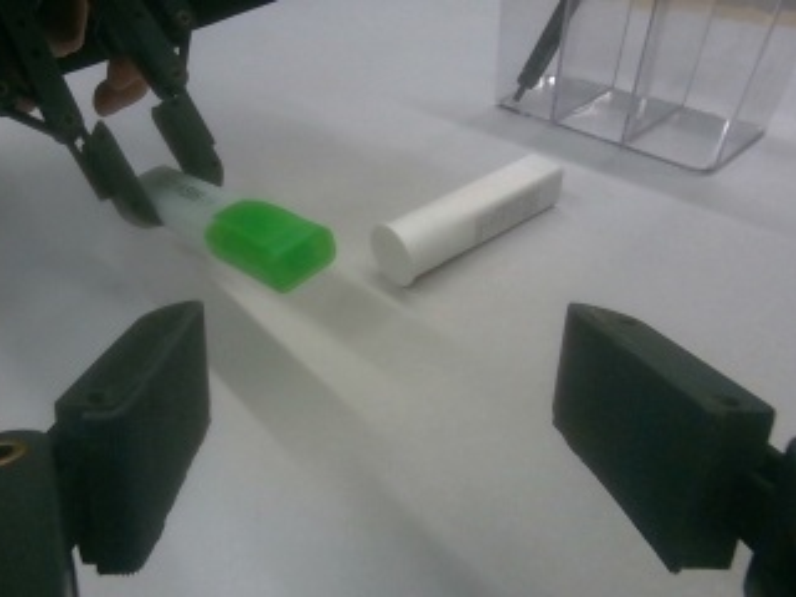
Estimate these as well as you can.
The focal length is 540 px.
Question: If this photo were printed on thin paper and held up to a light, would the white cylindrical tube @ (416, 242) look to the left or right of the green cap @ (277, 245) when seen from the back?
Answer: left

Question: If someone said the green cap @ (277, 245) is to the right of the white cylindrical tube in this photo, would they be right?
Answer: no

